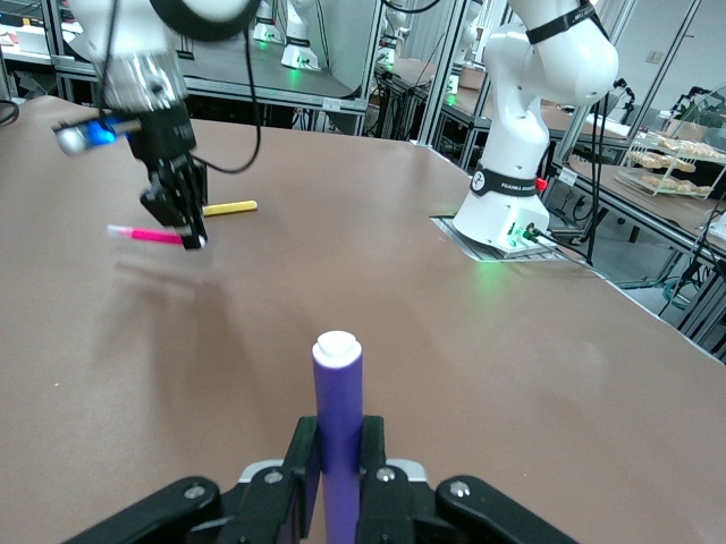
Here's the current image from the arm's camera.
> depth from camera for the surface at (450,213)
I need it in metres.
About 1.048 meters
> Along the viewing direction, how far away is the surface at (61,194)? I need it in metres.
About 0.766 meters
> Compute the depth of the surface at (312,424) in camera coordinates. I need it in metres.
About 0.153 meters
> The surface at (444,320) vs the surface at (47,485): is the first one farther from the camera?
Yes
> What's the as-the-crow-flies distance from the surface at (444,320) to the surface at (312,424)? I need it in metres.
About 0.522 meters
